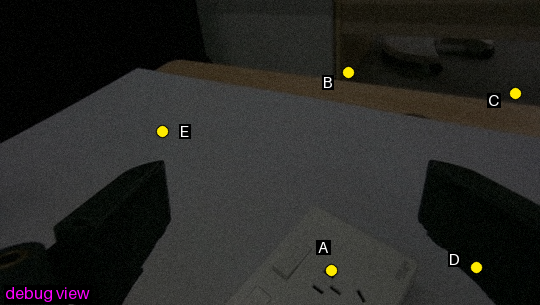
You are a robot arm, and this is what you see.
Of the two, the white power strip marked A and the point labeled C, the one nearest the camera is the white power strip marked A.
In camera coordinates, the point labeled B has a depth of 161 centimeters.
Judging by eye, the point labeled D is 7 centimeters from the camera.
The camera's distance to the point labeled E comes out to 40 centimeters.
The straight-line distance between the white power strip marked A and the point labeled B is 158 centimeters.
